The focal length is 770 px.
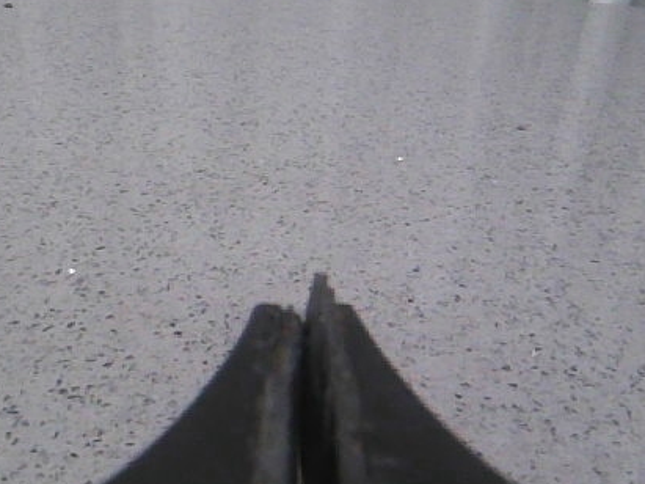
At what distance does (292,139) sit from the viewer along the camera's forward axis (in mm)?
370

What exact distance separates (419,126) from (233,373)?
0.319 metres

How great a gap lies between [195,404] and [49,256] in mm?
193

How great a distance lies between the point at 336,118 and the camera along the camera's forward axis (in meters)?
0.398

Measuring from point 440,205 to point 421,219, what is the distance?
0.055 feet

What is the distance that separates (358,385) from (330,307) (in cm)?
2.6

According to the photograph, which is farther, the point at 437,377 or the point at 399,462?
the point at 437,377

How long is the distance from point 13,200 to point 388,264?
0.145 metres

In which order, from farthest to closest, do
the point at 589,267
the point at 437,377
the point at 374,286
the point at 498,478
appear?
the point at 589,267
the point at 374,286
the point at 437,377
the point at 498,478

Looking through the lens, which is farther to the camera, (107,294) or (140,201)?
(140,201)

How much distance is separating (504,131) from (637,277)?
0.451 ft

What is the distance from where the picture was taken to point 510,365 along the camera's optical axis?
0.779 ft

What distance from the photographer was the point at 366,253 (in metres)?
0.285

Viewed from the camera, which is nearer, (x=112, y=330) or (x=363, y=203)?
(x=112, y=330)

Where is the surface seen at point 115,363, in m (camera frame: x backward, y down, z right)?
(-0.221, 0.034, -0.059)

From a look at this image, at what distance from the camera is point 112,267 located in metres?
0.261

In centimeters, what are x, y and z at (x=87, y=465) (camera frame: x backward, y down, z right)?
(-18.9, 5.3, -5.7)

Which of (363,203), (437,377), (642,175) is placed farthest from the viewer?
(642,175)

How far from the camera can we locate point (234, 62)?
465mm

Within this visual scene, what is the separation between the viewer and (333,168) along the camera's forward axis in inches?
13.59

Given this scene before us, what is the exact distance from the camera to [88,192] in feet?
1.003

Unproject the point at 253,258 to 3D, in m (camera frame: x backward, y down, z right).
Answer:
(-0.274, 0.006, -0.025)

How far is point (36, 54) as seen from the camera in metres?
0.443
